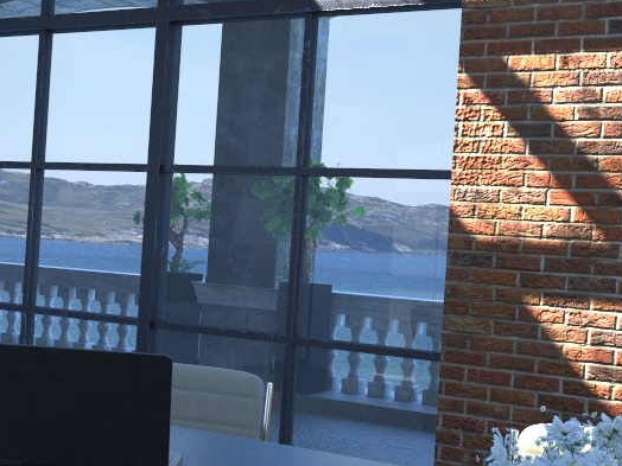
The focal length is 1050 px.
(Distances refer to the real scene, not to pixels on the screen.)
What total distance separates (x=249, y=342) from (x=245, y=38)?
1558 millimetres

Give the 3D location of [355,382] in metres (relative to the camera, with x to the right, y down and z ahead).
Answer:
(0.21, 0.71, 5.05)

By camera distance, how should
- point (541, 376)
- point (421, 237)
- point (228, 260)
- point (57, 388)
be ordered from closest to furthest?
point (57, 388)
point (541, 376)
point (421, 237)
point (228, 260)

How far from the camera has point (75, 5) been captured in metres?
5.92

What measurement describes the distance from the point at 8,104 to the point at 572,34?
11.2 ft

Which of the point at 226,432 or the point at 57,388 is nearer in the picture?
the point at 57,388

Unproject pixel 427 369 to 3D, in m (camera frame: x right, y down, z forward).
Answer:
(0.53, 0.63, 4.90)

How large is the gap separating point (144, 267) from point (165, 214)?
12.1 inches

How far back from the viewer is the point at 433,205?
4911 mm

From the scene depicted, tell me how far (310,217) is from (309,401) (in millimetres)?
901

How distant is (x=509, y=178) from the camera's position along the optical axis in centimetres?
426

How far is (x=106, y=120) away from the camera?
19.0 ft

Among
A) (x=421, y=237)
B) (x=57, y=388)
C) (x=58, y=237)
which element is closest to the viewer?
(x=57, y=388)

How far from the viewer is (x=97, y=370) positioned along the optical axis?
214cm

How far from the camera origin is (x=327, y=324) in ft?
16.8

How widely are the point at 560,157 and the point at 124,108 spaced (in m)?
2.56

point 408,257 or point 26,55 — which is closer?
point 408,257

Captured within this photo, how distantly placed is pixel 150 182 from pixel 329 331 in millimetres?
1282

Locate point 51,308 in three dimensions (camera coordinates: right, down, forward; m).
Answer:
(-1.47, 0.43, 5.87)

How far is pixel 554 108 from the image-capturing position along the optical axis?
13.8 feet

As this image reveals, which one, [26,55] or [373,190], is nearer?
[373,190]

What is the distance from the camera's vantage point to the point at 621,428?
1621mm

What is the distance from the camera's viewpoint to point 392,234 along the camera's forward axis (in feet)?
16.4
